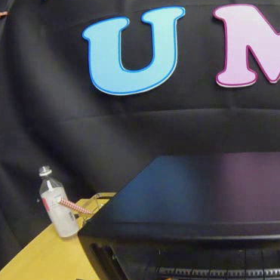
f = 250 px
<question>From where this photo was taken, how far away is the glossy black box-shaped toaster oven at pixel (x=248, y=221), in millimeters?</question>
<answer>166 mm</answer>
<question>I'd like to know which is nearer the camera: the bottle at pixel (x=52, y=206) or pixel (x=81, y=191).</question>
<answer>The bottle at pixel (x=52, y=206)</answer>
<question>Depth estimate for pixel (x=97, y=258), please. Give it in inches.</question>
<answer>8.2 in</answer>
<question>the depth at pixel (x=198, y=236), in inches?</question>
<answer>6.5 in</answer>
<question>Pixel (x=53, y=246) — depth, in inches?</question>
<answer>20.4 in</answer>
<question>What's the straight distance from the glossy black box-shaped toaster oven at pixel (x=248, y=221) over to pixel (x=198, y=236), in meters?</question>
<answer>0.043 m</answer>
